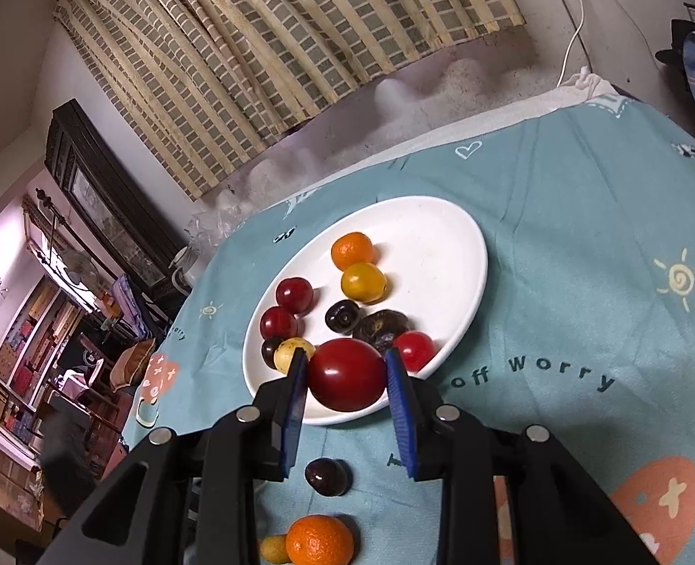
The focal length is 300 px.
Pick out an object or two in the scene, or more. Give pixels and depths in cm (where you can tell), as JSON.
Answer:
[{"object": "small yellow fruit", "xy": [274, 548]}, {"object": "red tomato", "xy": [347, 375], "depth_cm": 11.1}, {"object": "dark plum", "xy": [327, 476], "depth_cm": 17.3}, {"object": "bamboo blind", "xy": [279, 47], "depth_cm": 65.2}, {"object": "plate", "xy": [457, 234], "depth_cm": 25.8}, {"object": "orange", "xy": [320, 545]}]

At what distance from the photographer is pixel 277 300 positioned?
32.8cm

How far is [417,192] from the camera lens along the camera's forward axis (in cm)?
37.3

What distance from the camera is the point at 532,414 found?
0.465 ft

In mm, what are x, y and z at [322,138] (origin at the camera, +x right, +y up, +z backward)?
(-90, 521, -1011)

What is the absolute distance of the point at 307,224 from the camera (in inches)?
19.04

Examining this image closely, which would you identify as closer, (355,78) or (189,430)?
(189,430)

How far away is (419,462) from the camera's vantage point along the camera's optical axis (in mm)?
61

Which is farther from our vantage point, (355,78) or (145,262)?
(145,262)

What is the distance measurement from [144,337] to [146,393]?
1.65 metres

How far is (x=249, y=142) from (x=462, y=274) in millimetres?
950

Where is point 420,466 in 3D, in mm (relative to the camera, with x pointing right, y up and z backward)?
(17, -43, -61)

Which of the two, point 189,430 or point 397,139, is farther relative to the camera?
point 397,139

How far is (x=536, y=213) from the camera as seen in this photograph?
0.23 m

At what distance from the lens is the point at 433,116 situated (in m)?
0.86

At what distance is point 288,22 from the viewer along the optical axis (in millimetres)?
610

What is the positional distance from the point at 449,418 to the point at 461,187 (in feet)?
1.02

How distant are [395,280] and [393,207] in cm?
9.5
